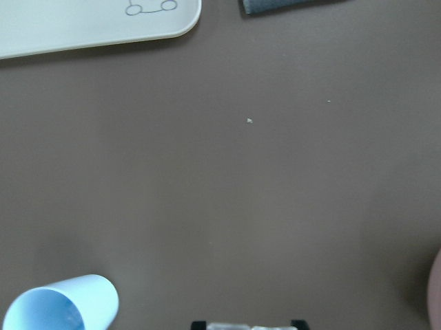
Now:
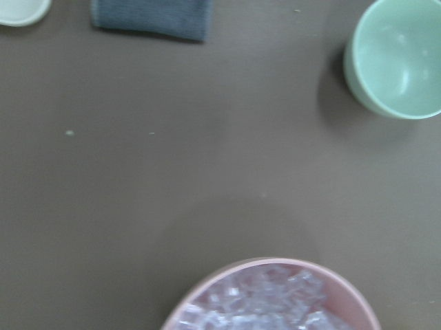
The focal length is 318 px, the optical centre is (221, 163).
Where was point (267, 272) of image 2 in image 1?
out of view
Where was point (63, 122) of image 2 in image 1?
[239, 112]
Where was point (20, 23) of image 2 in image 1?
[184, 30]
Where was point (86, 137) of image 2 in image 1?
[264, 120]
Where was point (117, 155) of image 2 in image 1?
[298, 131]
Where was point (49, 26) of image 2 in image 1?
[206, 27]
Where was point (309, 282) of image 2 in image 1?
out of view
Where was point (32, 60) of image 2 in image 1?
[198, 62]
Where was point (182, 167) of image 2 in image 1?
[368, 127]
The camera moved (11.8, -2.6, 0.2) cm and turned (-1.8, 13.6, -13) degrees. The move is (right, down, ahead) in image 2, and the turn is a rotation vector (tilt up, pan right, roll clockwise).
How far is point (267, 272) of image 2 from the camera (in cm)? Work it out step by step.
In image 1: out of view, so can't triangulate
Depth by eye ≈ 30.9 cm
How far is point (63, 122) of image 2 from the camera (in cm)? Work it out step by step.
In image 1: (239, 112)
Lens distortion: small
Without the rotation = (239, 112) rotated by (1.8, -13.6, 13) degrees = (176, 98)
Parallax in x = 176 − 63 = 113 px
Pixels from centre = 176 − 221 = -45 px
Depth = (focal length × move right − pixels from centre × move ahead) / parallax = (318 × 11.8 − (-45) × 0.2) / 113 = (3752.4 − (-9)) / 113 = 3761.4 / 113 = 33.3 cm
